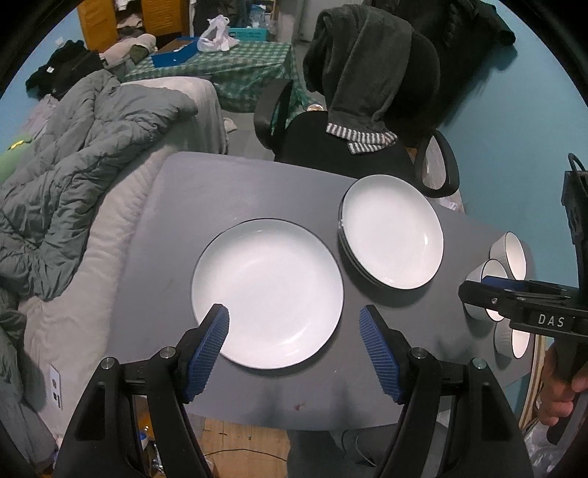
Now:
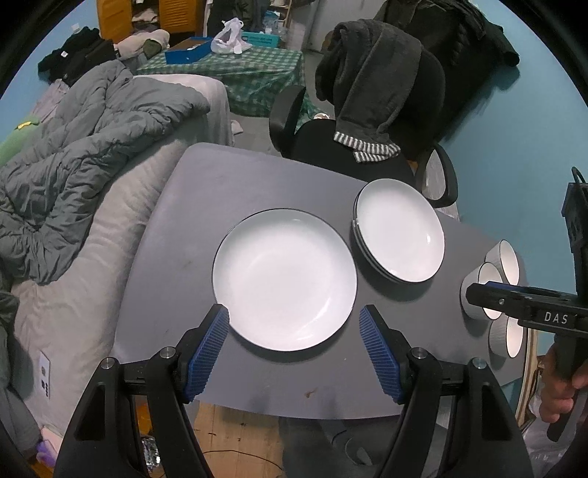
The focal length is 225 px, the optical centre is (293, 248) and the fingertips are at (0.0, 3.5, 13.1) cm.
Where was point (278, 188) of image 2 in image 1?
[260, 194]
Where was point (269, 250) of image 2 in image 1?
[251, 263]
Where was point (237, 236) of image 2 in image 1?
[215, 251]
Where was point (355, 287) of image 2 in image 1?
[340, 300]
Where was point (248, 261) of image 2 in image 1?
[230, 276]
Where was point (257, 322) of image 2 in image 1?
[242, 339]
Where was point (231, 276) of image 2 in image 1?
[212, 291]
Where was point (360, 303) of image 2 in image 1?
[354, 308]
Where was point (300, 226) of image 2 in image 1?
[281, 237]
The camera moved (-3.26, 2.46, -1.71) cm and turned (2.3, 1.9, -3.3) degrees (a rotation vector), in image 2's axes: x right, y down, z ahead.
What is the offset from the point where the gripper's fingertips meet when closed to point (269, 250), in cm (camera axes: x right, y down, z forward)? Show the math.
Same point in image 1: (251, 263)
Lens distortion: small
Corrected for the turn = (251, 263) rotated by (-2.3, -1.9, 3.3) degrees = (242, 270)
Shift in x = 242 - 269 = -27 px
Pixels from centre = 242 - 293 = -51 px
Depth = (focal length * move right - pixels from centre * move ahead) / shift = (225 * (-3.26) - (-51) * (-1.71)) / (-27) = (-733.5 - 87.21) / (-27) = -820.71 / (-27) = 30.4 cm
Right of the camera = (x - centre x) * depth / focal length = (269 - 293) * 30.4 / 225 = -3.2 cm
Down from the camera = (y - centre y) * depth / focal length = (250 - 248) * 30.4 / 225 = 0.3 cm
From the fingertips = (right, down, depth) - fingertips = (-3.2, 0.3, 30.4) - (0.0, 3.5, 13.1) = (-3.2, -3.2, 17.3) cm
Between the fingers? no
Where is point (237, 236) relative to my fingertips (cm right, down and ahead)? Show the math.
Same point in image 1: (215, 251)
Lens distortion: too large to triangulate
Depth: about 27.2 cm
Right of the camera = (x - centre x) * depth / focal length = (237 - 293) * 27.2 / 225 = -6.8 cm
Down from the camera = (y - centre y) * depth / focal length = (236 - 248) * 27.2 / 225 = -1.5 cm
From the fingertips = (right, down, depth) - fingertips = (-6.8, -1.5, 27.2) - (0.0, 3.5, 13.1) = (-6.8, -5.0, 14.1) cm
Between the fingers? no
